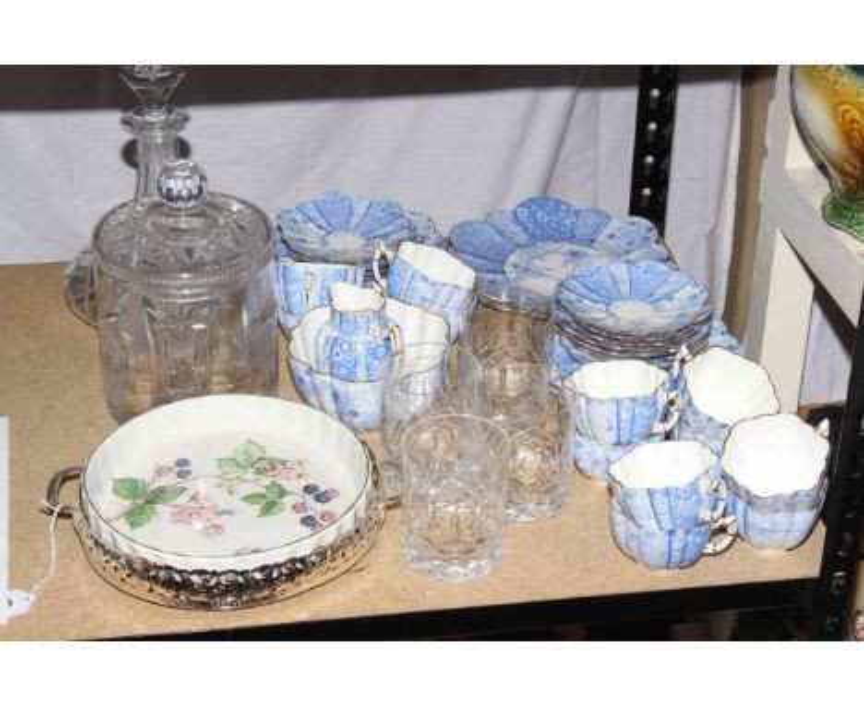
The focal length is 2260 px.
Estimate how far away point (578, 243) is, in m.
2.01
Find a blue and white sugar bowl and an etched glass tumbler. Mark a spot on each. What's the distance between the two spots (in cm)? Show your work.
Blue and white sugar bowl: pixel (357, 389), depth ≈ 178.3 cm
Etched glass tumbler: pixel (455, 496), depth ≈ 171.4 cm
Gap across the image ≈ 11.1 cm
Depth gap = 178.3 - 171.4 = 6.9 cm
Straight-line distance = √(gap across the image² + depth gap²) = √(11.1² + 6.9²) = 13.1 cm
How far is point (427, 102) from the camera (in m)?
2.45
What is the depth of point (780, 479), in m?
1.72
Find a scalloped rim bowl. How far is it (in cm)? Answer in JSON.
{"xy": [224, 429], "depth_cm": 178.8}
